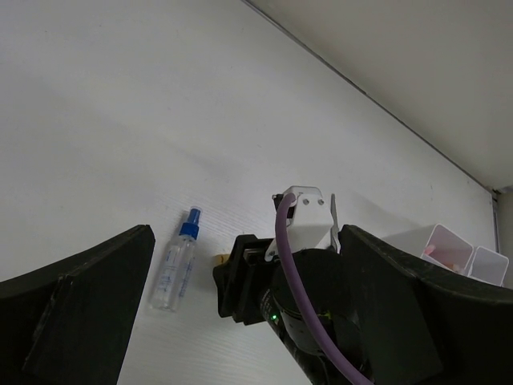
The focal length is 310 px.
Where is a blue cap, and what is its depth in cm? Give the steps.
Pixel: (189, 226)
Endpoints: (188, 235), (195, 207)
Apparent span = sqrt((195 - 188)**2 + (235 - 207)**2) = 29 px
Real span ~ 3.9 cm
Distance from the camera = focal length * real span / apparent span = 310 * 3.9 / 29 = 41.7 cm
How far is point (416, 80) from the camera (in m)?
0.656
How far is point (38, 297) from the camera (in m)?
0.073
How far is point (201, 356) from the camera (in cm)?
37.6
